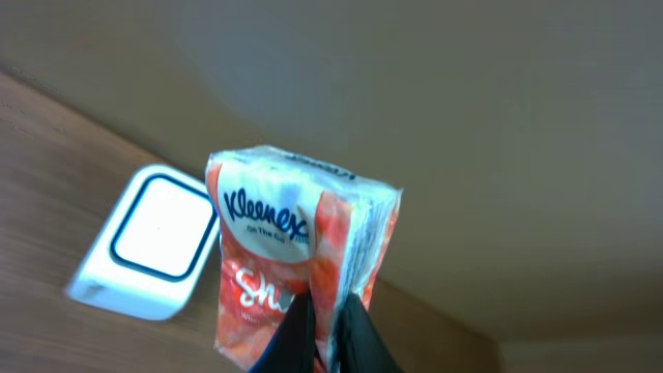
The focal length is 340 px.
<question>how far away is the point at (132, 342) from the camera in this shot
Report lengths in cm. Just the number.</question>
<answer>31</answer>
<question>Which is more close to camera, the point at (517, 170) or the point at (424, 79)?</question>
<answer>point at (424, 79)</answer>
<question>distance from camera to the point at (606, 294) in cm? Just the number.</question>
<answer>52</answer>
